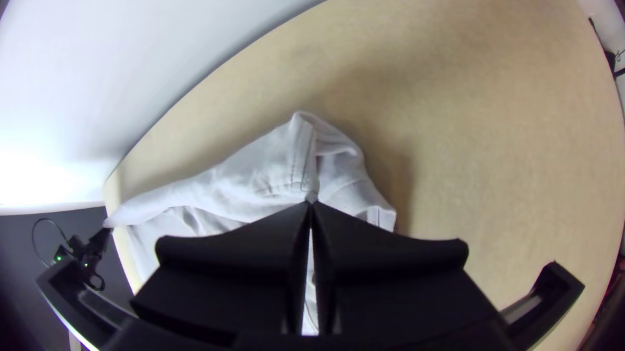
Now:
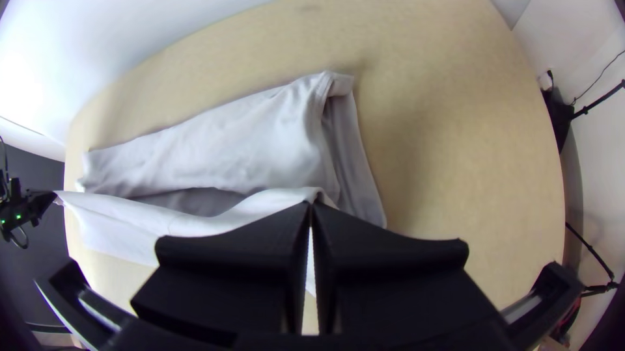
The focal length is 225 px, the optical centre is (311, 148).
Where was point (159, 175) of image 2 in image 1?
hidden
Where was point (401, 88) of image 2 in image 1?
[466, 207]
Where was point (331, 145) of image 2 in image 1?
hidden
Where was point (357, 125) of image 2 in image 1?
hidden
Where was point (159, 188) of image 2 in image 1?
hidden
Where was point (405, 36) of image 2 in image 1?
[474, 92]
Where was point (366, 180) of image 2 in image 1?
hidden
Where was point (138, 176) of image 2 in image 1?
hidden
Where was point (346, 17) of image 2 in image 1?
[364, 61]
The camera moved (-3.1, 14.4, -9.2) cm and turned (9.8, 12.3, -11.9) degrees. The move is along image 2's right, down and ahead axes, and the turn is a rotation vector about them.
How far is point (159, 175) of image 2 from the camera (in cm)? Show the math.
In image 1: hidden, so can't triangulate
Depth ≈ 23.5 cm
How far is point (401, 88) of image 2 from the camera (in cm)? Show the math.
In image 1: (466, 207)
Lens distortion: too large to triangulate
Depth ≈ 22.2 cm
